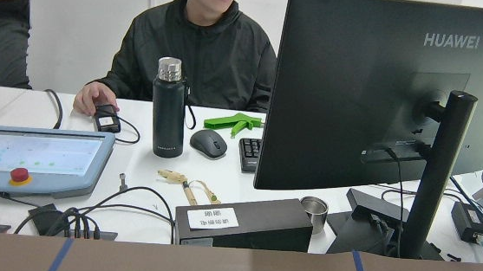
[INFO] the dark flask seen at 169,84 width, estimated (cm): 7
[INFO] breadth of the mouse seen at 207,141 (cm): 9
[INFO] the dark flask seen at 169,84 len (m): 0.23
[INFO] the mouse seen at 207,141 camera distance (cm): 98
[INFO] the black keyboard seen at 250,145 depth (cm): 100
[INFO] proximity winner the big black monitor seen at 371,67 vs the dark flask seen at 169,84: big black monitor
